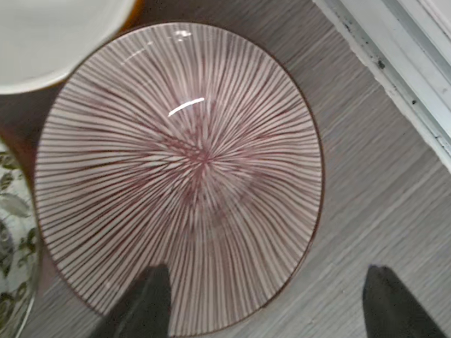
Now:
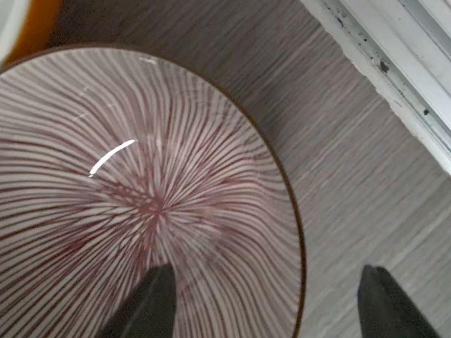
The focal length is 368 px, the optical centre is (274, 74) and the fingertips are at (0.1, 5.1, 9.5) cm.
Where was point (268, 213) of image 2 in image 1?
[296, 159]
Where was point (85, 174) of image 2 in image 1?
[151, 127]
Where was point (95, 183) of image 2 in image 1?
[158, 135]
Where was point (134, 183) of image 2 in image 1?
[186, 138]
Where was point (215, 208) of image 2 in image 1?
[249, 159]
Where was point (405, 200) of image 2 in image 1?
[395, 165]
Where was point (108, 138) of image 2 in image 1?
[170, 100]
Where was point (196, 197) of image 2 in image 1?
[235, 150]
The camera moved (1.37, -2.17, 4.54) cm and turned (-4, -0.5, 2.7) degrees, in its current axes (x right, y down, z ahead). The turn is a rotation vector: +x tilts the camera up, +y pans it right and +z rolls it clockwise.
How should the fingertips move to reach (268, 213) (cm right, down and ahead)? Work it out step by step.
Same point in image 1: (296, 159)
Lens distortion: small
Corrected for the turn = (296, 159) rotated by (4, 0.5, -2.7) degrees = (302, 131)
Shift in y = 131 - 213 = -82 px
Pixels from centre = 131 - 74 = 57 px
Depth = (focal length × move down - pixels from centre × move ahead) / shift = (368 × (-2.17) - 57 × 4.54) / (-82) = (-798.56 - 258.78) / (-82) = -1057.34 / (-82) = 12.9 cm
Right of the camera ≈ -0.2 cm
Down from the camera ≈ 4.5 cm
Offset = (right, down, depth) - fingertips = (-0.2, 4.5, 12.9) - (0.1, 5.1, 9.5) = (-0.3, -0.6, 3.4) cm
Between the fingers? no
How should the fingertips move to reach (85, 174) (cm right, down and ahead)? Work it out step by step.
Same point in image 1: (151, 127)
Lens distortion: small
Corrected for the turn = (151, 127) rotated by (4, 0.5, -2.7) degrees = (158, 106)
Shift in x = 158 - 85 = 73 px
Pixels from centre = 158 - 274 = -116 px
Depth = (focal length × move right - pixels from centre × move ahead) / shift = (368 × 1.37 - (-116) × 4.54) / 73 = (504.16 - (-526.64)) / 73 = 1030.8 / 73 = 14.1 cm
Right of the camera ≈ -7.2 cm
Down from the camera ≈ 3.6 cm
Offset = (right, down, depth) - fingertips = (-7.2, 3.6, 14.1) - (0.1, 5.1, 9.5) = (-7.3, -1.5, 4.6) cm
Between the fingers? no
